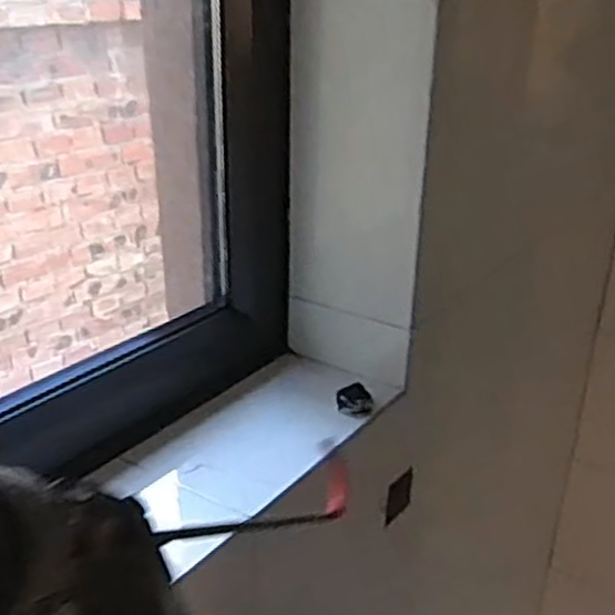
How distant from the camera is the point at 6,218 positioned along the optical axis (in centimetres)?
226.4

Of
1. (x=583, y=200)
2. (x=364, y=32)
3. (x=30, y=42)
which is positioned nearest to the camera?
(x=364, y=32)

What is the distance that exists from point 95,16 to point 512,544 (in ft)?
6.345

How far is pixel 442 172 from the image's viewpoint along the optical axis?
86.50 inches

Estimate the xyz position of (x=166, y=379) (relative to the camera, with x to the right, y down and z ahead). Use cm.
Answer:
(-18.0, 9.4, 104.2)

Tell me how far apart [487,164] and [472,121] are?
11.6 centimetres

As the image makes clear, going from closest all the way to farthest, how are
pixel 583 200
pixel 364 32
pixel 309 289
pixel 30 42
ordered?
pixel 364 32 < pixel 309 289 < pixel 583 200 < pixel 30 42

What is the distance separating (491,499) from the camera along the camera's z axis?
7.754ft

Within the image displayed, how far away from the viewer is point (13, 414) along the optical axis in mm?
873

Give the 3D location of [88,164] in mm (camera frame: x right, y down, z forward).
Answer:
(-646, -415, 2485)

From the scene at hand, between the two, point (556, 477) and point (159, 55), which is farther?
point (556, 477)

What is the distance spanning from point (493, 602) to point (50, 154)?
1.865 metres

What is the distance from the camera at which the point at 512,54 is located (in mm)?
2042

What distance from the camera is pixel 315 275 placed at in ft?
3.766

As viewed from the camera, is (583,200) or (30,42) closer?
(583,200)

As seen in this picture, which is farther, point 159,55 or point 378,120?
point 159,55

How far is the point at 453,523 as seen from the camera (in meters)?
2.395

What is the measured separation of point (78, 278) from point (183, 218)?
1404mm

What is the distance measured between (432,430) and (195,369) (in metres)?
1.405

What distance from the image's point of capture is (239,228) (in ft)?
3.497

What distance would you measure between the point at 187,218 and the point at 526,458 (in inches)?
57.08

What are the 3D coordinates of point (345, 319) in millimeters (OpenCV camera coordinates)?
(53, 18, 1134)

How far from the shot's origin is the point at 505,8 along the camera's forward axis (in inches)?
77.94
